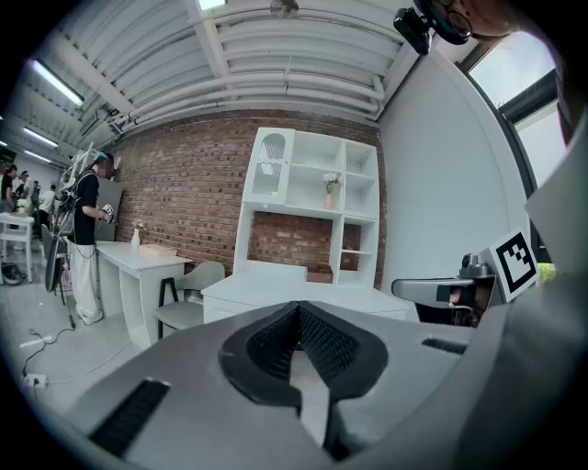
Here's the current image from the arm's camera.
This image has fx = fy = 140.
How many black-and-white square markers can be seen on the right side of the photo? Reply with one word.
One
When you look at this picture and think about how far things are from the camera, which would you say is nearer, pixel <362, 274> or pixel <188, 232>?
pixel <362, 274>
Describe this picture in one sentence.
A fisheye view past a gripper shows a room with a brick wall, white furniture, and people standing on the left.
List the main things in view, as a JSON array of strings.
["gripper", "white shelving unit", "white desk", "chair", "brick wall", "vases with flowers", "people", "ceiling lights", "window", "black-and-white marker"]
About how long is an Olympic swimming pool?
50 metres
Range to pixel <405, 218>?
~102 cm
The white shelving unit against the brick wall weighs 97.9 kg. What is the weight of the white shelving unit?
97.9 kg
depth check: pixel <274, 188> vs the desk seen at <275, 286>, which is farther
pixel <274, 188>
